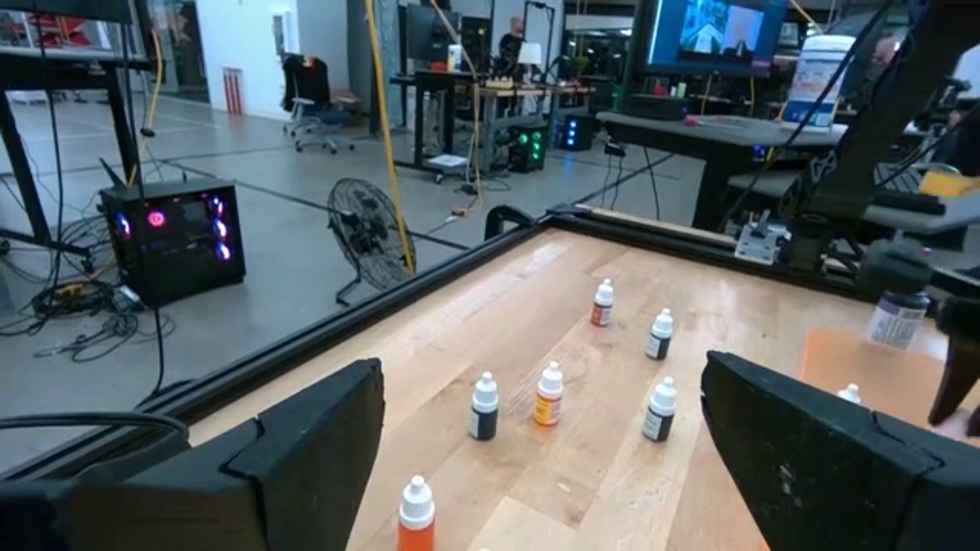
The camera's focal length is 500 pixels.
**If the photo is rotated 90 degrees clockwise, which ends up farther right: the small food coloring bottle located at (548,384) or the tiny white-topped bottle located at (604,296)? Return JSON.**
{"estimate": "the tiny white-topped bottle"}

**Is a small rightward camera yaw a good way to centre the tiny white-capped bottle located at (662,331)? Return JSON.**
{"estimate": "yes"}

